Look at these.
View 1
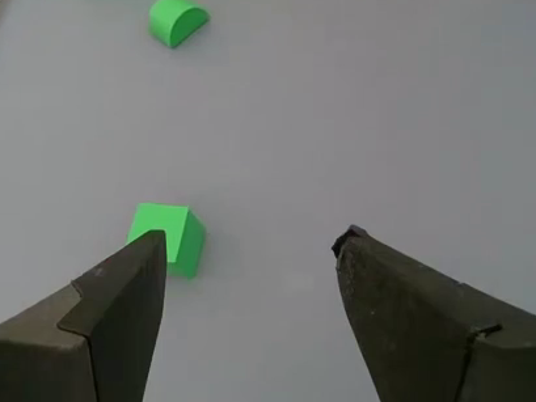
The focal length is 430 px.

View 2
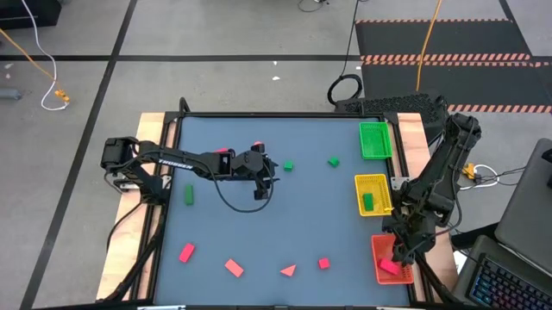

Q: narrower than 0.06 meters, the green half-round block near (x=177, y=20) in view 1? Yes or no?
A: yes
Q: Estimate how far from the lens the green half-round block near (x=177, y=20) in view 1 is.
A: approx. 0.304 meters
